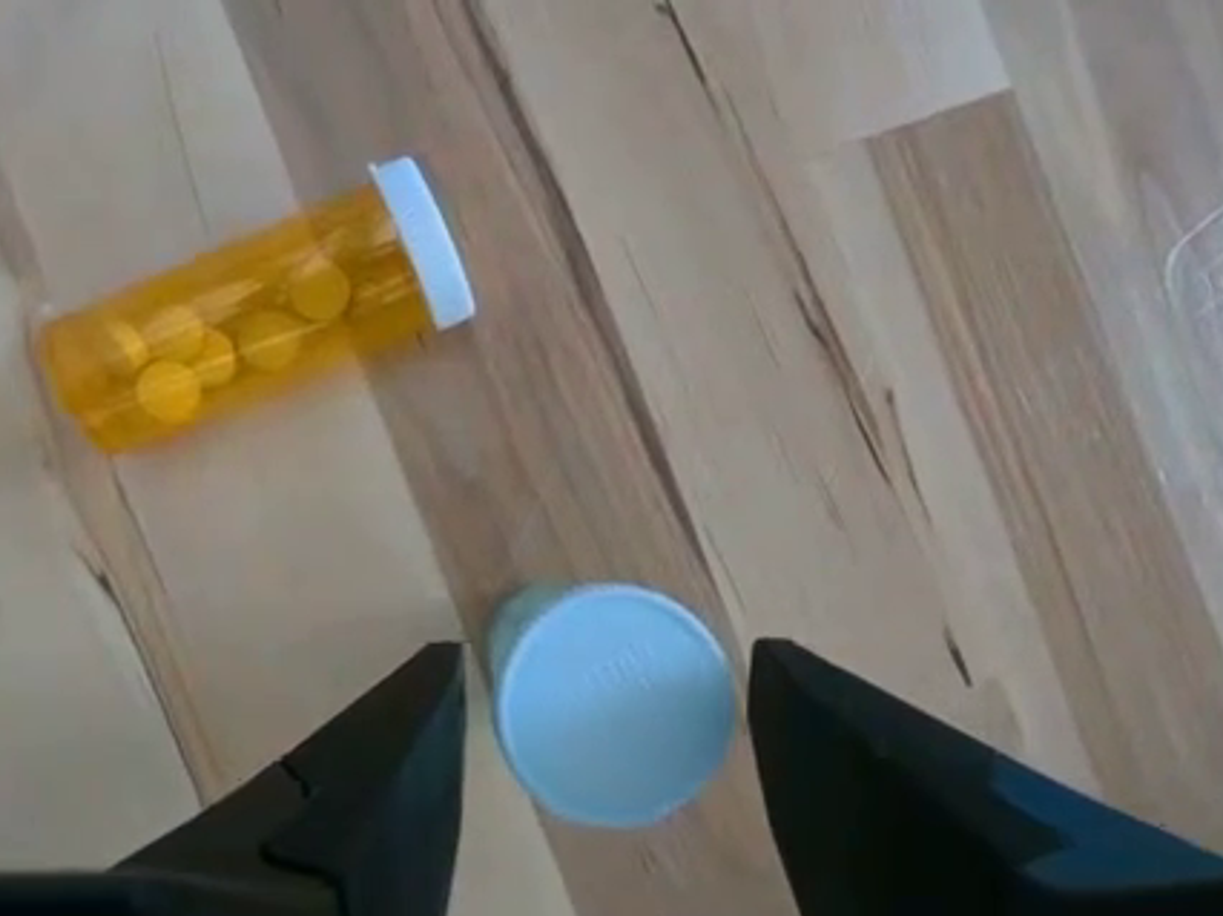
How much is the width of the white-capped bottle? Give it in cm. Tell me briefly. The width of the white-capped bottle is 2.7 cm.
